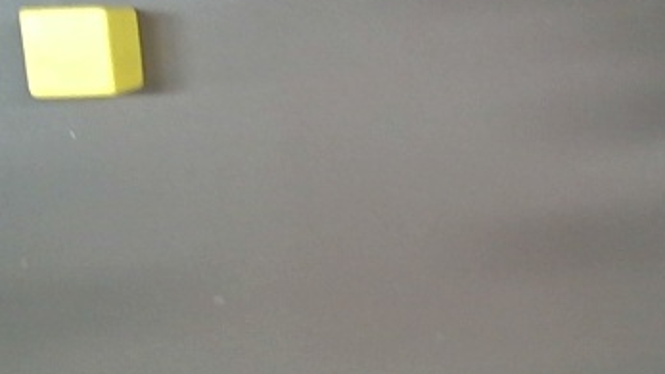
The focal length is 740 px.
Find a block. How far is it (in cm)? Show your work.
Pixel: (81, 50)
Edges: (23, 52), (142, 52)
Span in pixels = 142 - 23 = 119 px
Real span ~ 6.6 cm
Distance = focal length * real span / span in pixels = 740 * 6.6 / 119 = 41.0 cm
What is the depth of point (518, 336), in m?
0.516
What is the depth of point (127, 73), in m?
0.441
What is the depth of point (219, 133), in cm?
48.0
